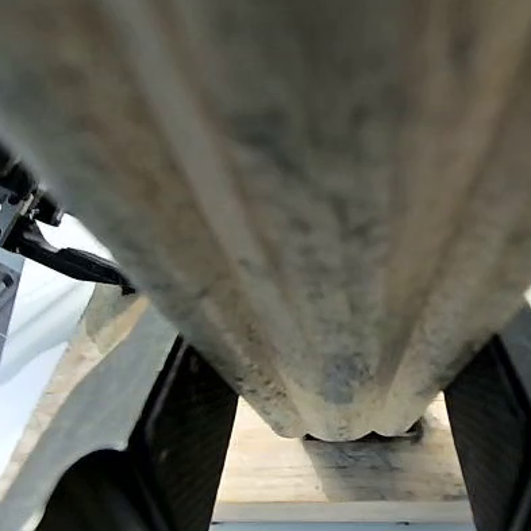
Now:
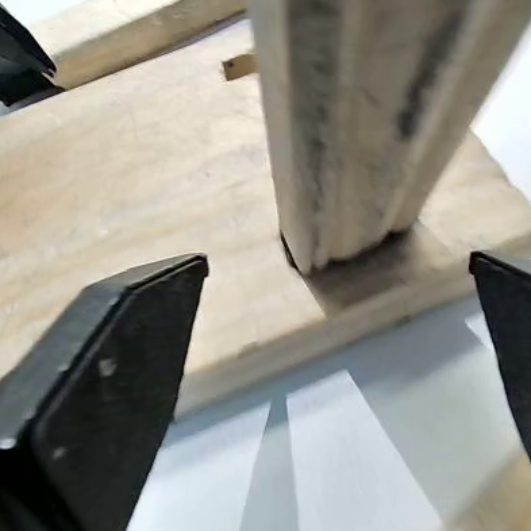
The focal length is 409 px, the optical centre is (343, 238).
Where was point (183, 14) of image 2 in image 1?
hidden
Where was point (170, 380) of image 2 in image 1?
on the gripper
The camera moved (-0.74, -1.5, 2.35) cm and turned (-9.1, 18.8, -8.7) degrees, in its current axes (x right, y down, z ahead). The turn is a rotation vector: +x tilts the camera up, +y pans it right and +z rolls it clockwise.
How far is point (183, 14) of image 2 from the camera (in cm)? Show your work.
Same point in image 1: hidden, so can't triangulate
Depth ≈ 21.0 cm
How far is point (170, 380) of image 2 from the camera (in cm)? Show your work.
Same point in image 1: it moves with the camera, so can't triangulate
Depth ≈ 8.1 cm
